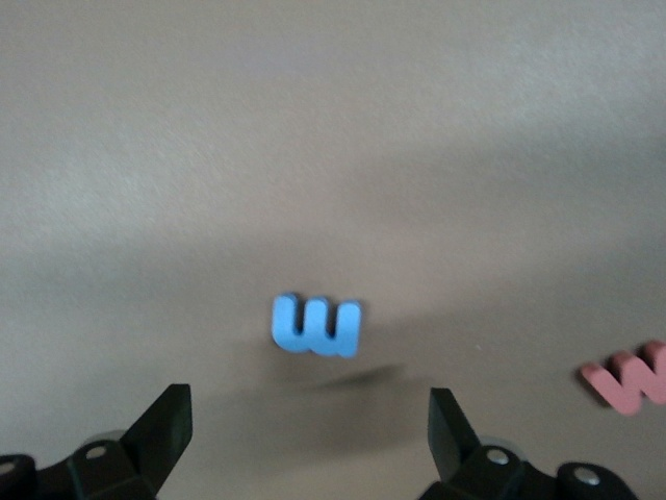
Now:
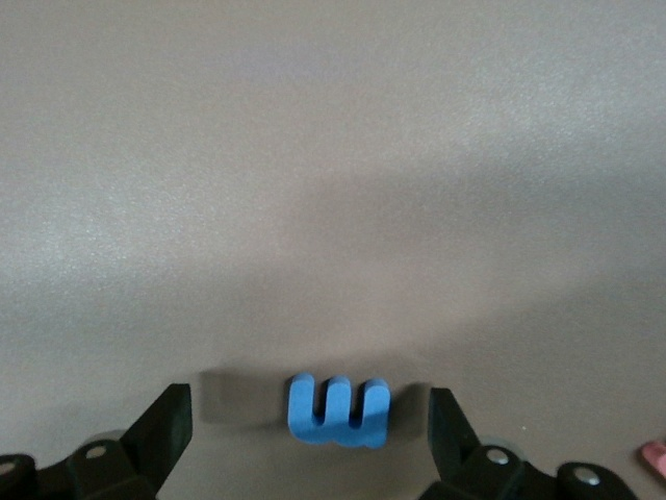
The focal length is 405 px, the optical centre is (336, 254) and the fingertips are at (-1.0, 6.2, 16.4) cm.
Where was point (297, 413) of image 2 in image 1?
[280, 324]
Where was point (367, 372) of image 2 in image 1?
[343, 293]
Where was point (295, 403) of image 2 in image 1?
[278, 316]
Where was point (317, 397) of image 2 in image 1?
[296, 310]
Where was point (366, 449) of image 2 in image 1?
[340, 358]
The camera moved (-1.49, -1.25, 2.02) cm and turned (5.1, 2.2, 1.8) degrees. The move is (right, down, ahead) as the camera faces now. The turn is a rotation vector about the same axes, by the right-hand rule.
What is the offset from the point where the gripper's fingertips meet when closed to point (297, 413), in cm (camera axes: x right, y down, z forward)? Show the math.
Match in image 1: (280, 324)
Lens distortion: small
With the camera's turn undone = (280, 324) rotated by (-5.1, -2.2, -1.8) degrees = (266, 364)
Shift in y = 364 - 413 = -49 px
Pixels from centre = 364 - 254 = 110 px
Depth = (focal length * move down - pixels from centre * move ahead) / shift = (405 * (-1.25) - 110 * 2.02) / (-49) = (-506.25 - 222.2) / (-49) = -728.45 / (-49) = 14.9 cm
Right of the camera = (x - centre x) * depth / focal length = (297 - 336) * 14.9 / 405 = -1.4 cm
Down from the camera = (y - centre y) * depth / focal length = (413 - 254) * 14.9 / 405 = 5.8 cm
Offset = (right, down, depth) - fingertips = (-1.4, 5.8, 14.9) - (-1.0, 6.2, 16.4) = (-0.4, -0.4, -1.5) cm
Between the fingers? yes
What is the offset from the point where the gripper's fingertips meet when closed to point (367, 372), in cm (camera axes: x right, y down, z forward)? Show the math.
Match in image 1: (343, 293)
Lens distortion: small
With the camera's turn undone = (343, 293) rotated by (-5.1, -2.2, -1.8) degrees = (329, 330)
Shift in y = 330 - 372 = -42 px
Pixels from centre = 330 - 254 = 76 px
Depth = (focal length * move down - pixels from centre * move ahead) / shift = (405 * (-1.25) - 76 * 2.02) / (-42) = (-506.25 - 153.52) / (-42) = -659.77 / (-42) = 15.7 cm
Right of the camera = (x - centre x) * depth / focal length = (367 - 336) * 15.7 / 405 = 1.2 cm
Down from the camera = (y - centre y) * depth / focal length = (372 - 254) * 15.7 / 405 = 4.6 cm
Offset = (right, down, depth) - fingertips = (1.2, 4.6, 15.7) - (-1.0, 6.2, 16.4) = (2.2, -1.6, -0.7) cm
Between the fingers? maybe
